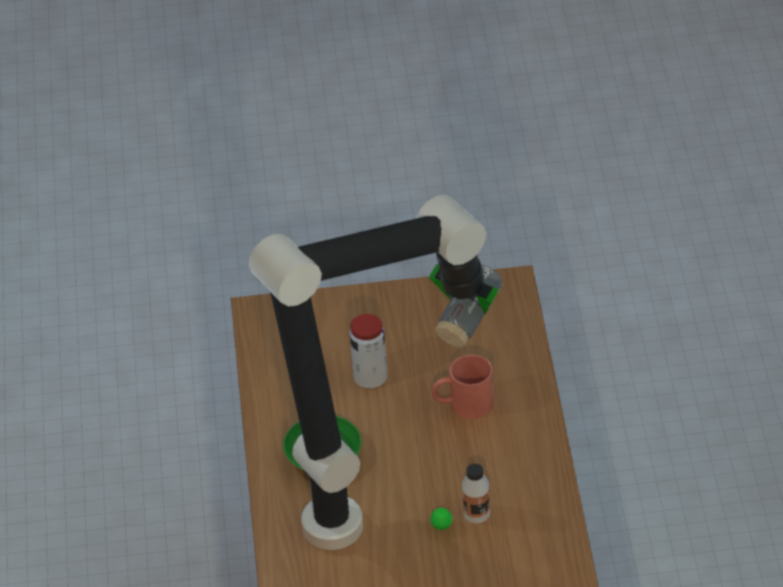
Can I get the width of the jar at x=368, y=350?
0.06 m
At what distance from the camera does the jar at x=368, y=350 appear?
5.36 m
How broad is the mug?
0.11 m
